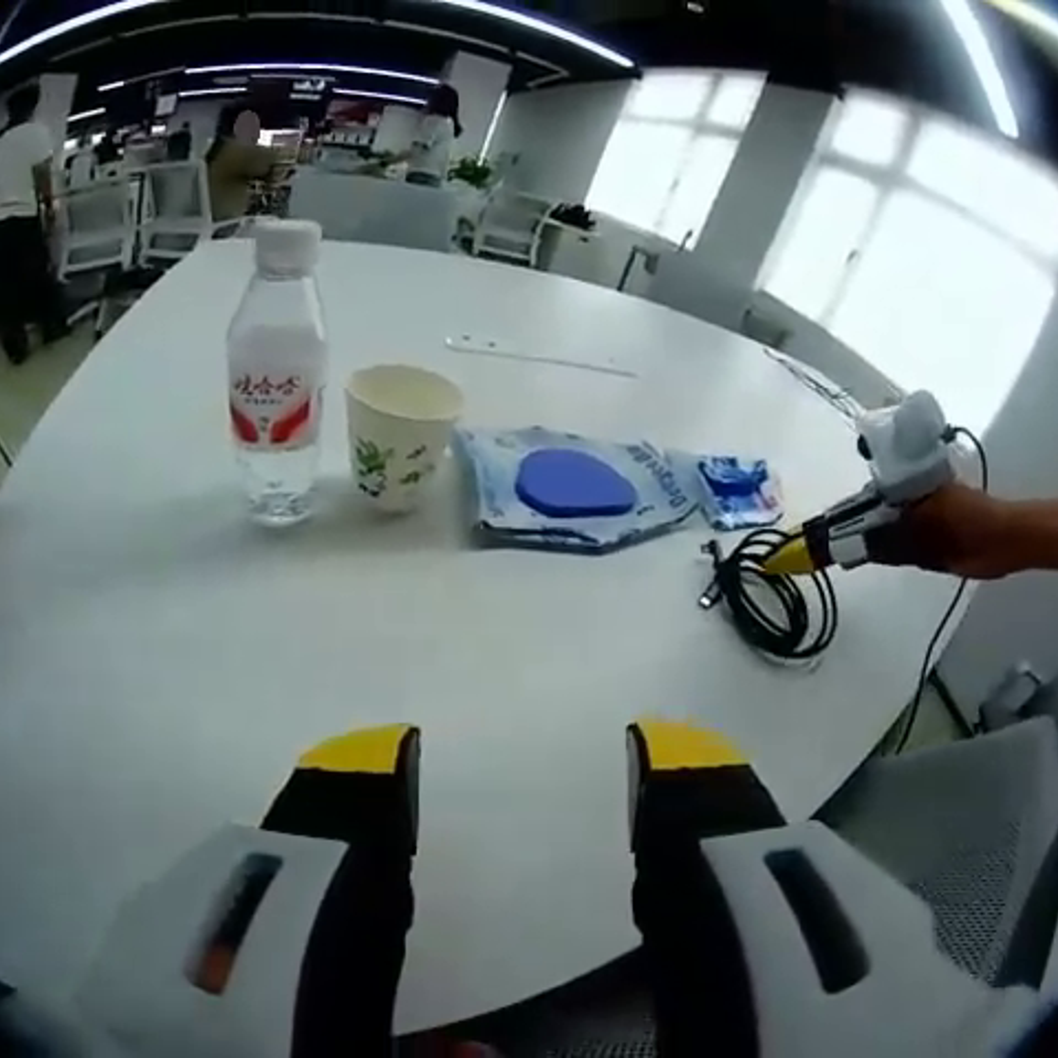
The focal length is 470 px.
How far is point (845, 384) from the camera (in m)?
2.072
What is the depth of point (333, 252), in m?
0.759
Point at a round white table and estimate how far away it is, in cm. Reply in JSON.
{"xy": [135, 642], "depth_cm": 17.2}
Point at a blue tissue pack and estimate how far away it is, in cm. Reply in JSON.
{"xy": [737, 488], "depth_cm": 45.0}
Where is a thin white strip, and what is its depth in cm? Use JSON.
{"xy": [536, 355], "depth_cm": 58.9}
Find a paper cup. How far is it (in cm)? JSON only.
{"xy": [400, 437], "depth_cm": 25.3}
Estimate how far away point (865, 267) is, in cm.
182.2
